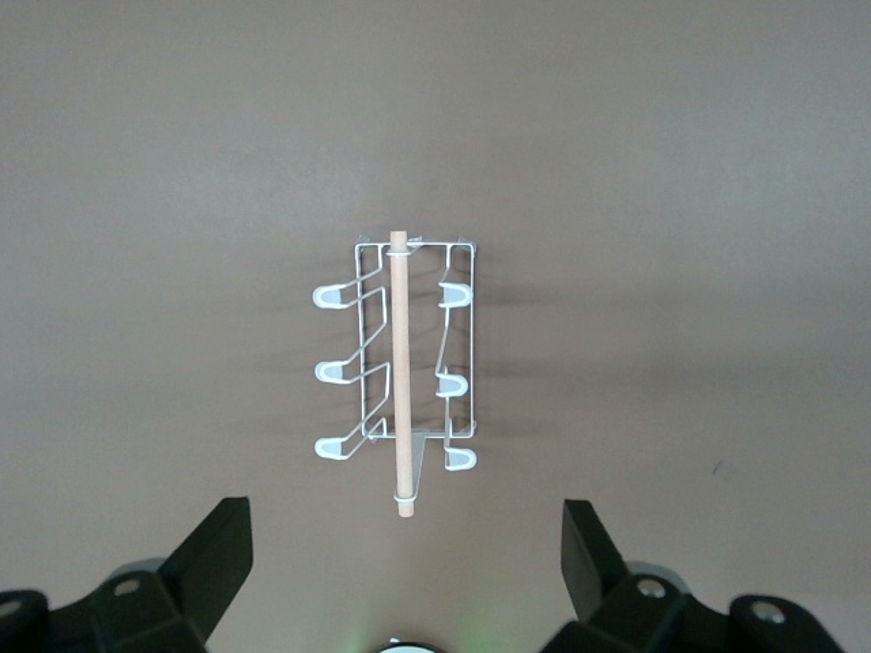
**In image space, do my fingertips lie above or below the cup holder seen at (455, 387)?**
below

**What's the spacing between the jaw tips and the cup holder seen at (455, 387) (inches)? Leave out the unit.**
11.7

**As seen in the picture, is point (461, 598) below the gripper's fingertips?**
yes

